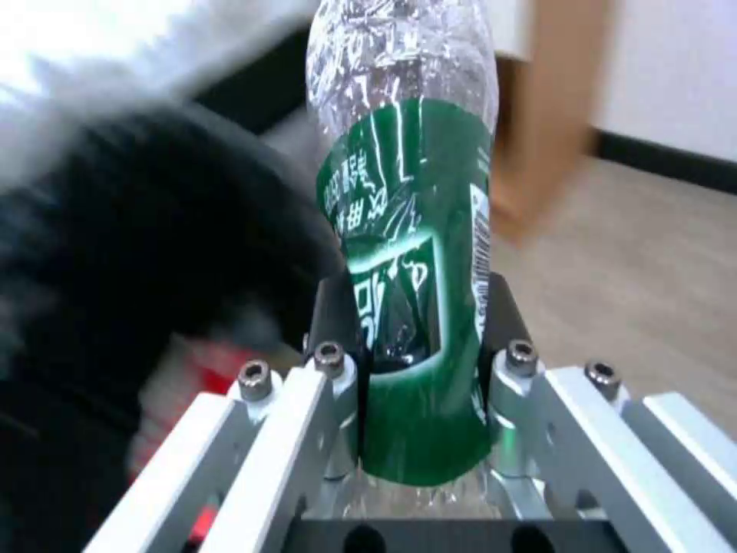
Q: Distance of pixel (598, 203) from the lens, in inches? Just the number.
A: 30.8
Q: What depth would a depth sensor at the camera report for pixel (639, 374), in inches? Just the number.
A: 21.3
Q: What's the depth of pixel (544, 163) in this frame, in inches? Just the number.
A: 28.0
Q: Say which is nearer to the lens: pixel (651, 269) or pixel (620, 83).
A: pixel (651, 269)
